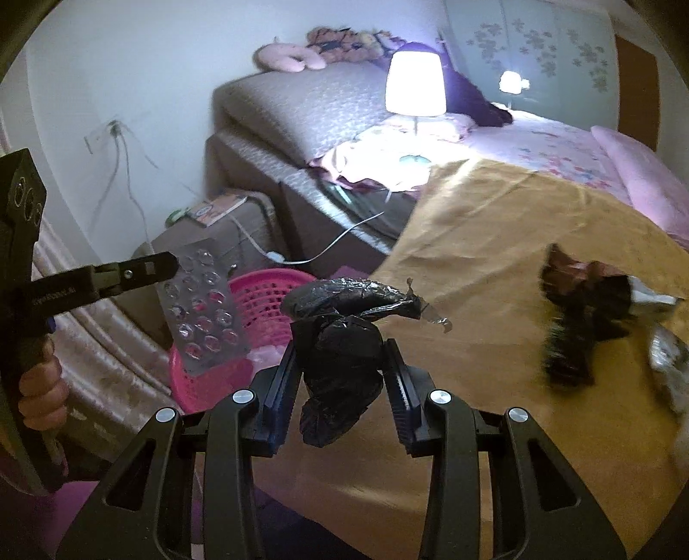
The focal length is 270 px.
How far is pixel (346, 206) from where the picture was taken?
Answer:
78.8 cm
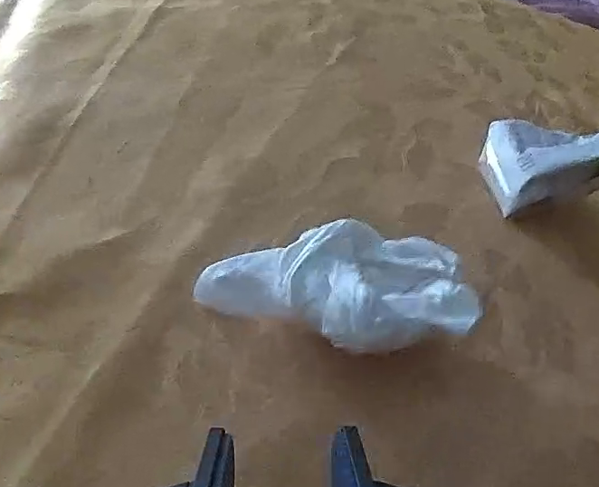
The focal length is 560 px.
How far is pixel (20, 415) from where the picture was taken?
Answer:
12.6 cm
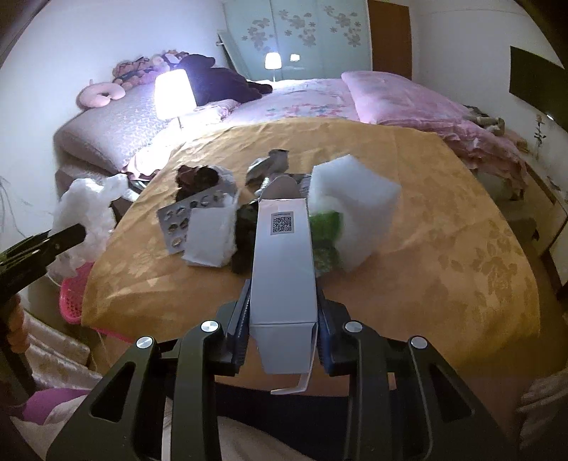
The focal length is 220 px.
How far is pixel (373, 161) from where the picture was taken?
Answer:
30.8 cm
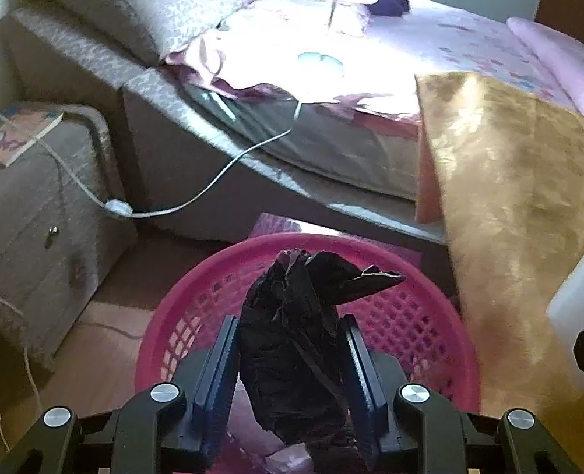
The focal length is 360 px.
How far is pixel (419, 333) from where the picture was taken?
Answer:
24.3 cm
